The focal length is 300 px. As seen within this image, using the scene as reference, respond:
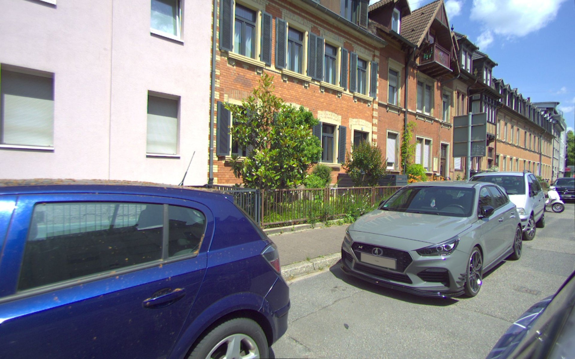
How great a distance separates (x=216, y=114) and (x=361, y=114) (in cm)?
752

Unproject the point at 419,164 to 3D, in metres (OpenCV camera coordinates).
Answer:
(7.68, -0.66, 16.79)

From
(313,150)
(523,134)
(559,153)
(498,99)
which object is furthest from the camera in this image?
(559,153)

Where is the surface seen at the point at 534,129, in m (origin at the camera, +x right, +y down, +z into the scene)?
(30.49, -5.47, 36.13)

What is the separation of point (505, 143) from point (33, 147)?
3497cm

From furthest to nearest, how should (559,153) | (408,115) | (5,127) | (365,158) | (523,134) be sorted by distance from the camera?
(559,153)
(523,134)
(408,115)
(365,158)
(5,127)

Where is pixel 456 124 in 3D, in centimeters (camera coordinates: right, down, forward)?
(884, -251, 1516)

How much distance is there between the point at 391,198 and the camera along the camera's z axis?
213 inches

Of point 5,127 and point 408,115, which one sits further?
point 408,115

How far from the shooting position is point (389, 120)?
1552 cm

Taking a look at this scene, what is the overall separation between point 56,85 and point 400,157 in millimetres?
14963

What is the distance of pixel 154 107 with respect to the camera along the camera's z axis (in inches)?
322

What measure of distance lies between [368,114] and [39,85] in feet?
40.3

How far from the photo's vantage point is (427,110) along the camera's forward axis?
18.2 m

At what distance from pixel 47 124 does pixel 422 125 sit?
17.3 meters

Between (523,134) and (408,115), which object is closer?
(408,115)

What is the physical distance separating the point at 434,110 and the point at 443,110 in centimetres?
175

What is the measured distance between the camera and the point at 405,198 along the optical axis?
5.22 metres

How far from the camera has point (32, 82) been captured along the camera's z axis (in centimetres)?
662

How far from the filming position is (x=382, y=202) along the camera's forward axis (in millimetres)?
5488

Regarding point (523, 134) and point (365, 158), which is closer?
point (365, 158)

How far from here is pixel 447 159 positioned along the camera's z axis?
2044 cm

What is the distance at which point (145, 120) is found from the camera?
7.77 meters
